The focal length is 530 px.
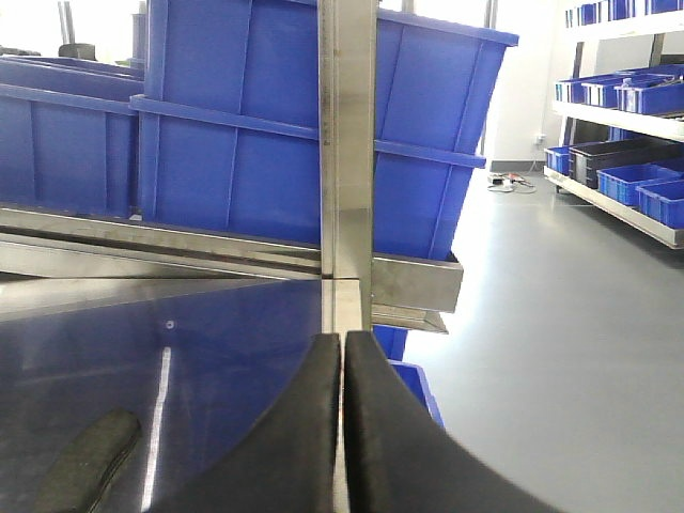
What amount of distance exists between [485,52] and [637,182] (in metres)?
2.64

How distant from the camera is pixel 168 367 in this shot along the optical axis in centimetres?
46.0

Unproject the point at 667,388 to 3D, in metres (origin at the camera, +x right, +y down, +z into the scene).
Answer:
(1.017, 0.469, 1.686)

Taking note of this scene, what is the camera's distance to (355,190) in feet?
2.02

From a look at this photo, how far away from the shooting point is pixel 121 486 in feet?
1.09

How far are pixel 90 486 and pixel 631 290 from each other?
2.51 m

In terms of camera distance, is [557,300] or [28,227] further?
[557,300]

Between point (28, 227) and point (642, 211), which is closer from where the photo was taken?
point (28, 227)

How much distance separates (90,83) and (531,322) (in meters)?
1.82

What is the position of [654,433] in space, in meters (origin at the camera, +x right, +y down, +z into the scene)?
(0.860, 0.537, 1.484)

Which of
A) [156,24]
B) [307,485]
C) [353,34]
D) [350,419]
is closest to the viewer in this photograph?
[307,485]

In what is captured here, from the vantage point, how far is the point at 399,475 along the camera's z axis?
66 millimetres

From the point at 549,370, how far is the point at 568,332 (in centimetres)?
29.7

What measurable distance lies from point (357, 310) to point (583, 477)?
42.99 inches

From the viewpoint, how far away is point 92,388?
0.43 meters

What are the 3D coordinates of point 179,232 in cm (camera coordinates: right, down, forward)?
(-20.9, -0.9, 68.1)

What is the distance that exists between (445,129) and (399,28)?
0.14 metres

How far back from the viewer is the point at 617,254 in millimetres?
2793

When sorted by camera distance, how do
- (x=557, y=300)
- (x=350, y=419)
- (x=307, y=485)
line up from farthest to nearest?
(x=557, y=300) → (x=350, y=419) → (x=307, y=485)

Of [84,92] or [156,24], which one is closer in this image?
[156,24]

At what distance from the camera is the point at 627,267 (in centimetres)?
262.3

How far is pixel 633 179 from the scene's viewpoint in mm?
3210

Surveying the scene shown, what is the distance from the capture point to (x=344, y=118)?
0.59 meters
